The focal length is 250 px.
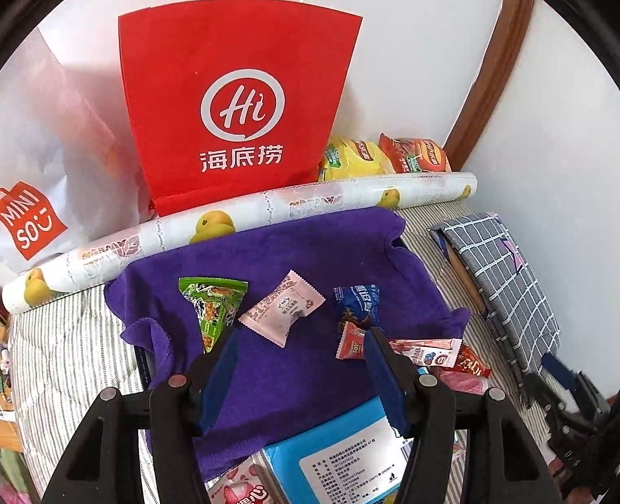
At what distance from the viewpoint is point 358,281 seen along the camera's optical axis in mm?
299

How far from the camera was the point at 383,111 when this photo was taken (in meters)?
0.439

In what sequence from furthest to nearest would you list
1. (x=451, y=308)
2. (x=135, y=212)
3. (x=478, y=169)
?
(x=478, y=169)
(x=451, y=308)
(x=135, y=212)

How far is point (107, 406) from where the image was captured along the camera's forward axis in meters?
0.049

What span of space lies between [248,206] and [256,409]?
208mm

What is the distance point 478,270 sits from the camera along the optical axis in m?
0.314

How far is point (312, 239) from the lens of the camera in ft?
1.012

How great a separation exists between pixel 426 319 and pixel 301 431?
19.6cm

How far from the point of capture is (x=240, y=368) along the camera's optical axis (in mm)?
214

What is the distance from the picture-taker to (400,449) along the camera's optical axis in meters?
0.144

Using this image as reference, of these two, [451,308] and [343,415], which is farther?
[451,308]

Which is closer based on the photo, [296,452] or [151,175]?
[296,452]

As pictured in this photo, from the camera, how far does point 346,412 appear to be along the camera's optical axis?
0.542 ft

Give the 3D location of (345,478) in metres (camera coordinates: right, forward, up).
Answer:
(0.028, 0.126, -0.165)

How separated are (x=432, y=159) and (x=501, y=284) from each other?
0.990 feet

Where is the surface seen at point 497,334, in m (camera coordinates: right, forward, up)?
(0.292, 0.292, -0.122)

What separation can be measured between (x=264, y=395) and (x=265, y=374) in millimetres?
21

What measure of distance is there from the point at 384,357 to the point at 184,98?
0.249 meters

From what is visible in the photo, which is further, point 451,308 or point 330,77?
point 451,308

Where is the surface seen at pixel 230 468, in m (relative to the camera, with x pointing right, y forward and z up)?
(-0.067, 0.147, -0.185)

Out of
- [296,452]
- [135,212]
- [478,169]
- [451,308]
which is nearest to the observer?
[296,452]

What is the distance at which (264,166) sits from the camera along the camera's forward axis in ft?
0.947

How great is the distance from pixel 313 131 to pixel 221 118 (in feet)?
0.360
